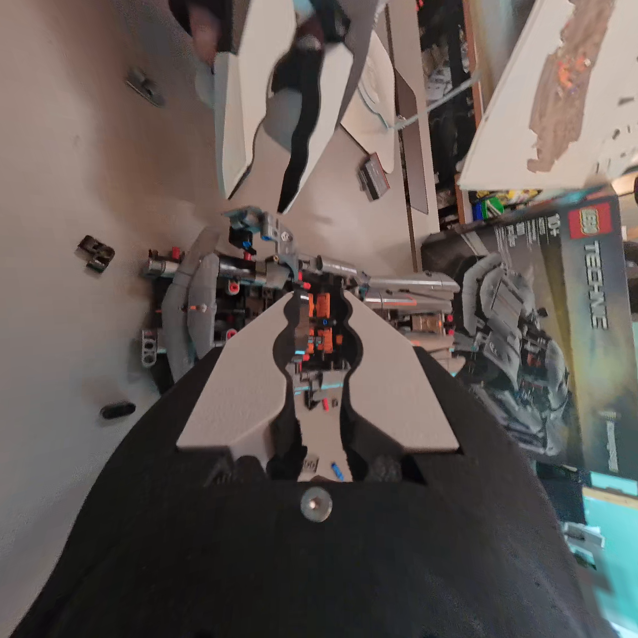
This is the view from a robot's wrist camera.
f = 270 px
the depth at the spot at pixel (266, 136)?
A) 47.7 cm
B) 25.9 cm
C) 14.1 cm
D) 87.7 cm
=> B
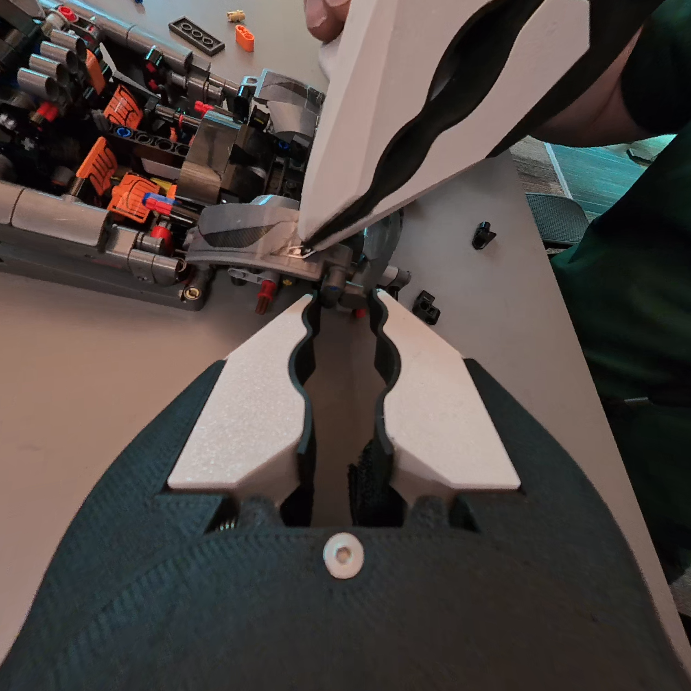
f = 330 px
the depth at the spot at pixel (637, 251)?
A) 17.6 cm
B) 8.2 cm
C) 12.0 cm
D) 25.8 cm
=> D
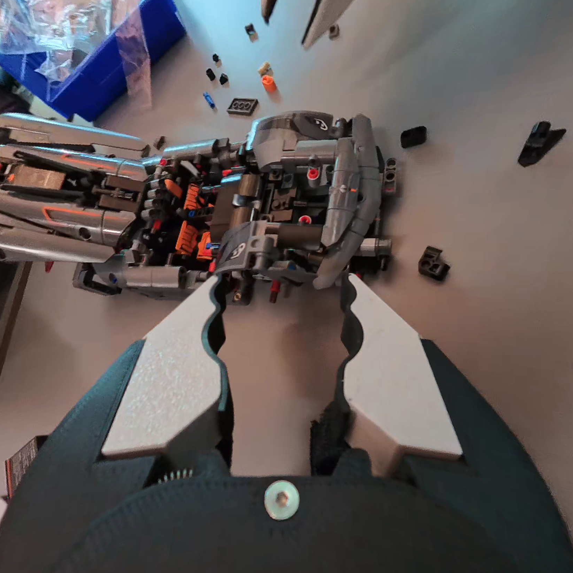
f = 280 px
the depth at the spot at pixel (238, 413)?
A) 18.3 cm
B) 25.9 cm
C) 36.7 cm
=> A
